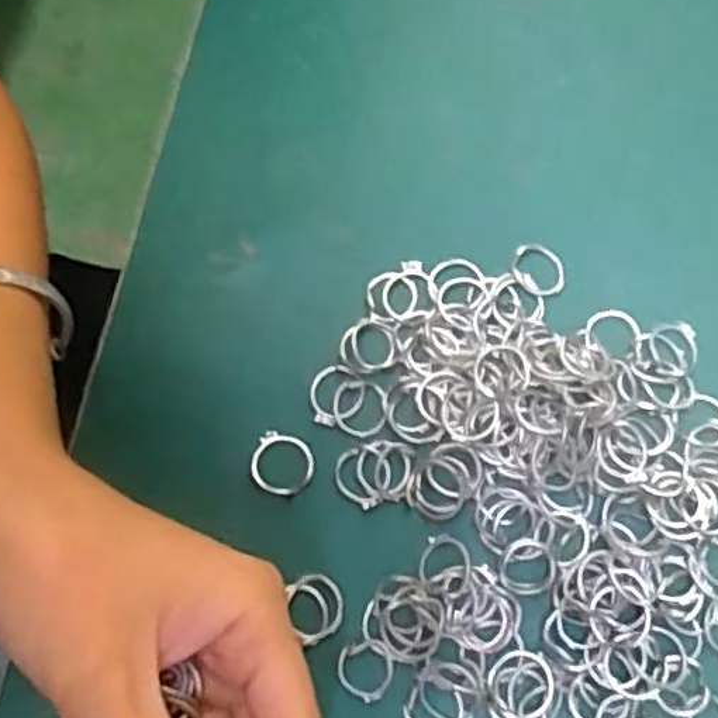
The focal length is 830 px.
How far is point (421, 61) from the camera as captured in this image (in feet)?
1.113

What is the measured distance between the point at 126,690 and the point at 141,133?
42.63 inches

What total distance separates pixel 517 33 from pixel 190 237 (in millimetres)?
155

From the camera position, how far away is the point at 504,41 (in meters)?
0.335

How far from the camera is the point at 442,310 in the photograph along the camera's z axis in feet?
1.016

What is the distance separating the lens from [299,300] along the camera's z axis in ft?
1.048

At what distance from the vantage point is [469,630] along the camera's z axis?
286 mm

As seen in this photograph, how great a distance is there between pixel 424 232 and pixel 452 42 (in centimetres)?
8.4

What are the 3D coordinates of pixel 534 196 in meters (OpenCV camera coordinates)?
(0.069, -0.063, 0.318)

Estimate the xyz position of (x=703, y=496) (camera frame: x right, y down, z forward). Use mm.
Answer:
(120, 47, 283)

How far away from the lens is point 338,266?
321mm

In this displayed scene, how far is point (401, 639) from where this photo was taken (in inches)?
11.41

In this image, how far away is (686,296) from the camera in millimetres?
308

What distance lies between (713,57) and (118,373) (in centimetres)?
26.2

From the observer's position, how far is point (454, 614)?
0.285m

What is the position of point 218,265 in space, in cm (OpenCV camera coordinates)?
(-5.3, -3.6, 32.5)

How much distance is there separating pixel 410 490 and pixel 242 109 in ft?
0.543

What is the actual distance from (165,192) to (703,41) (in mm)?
222
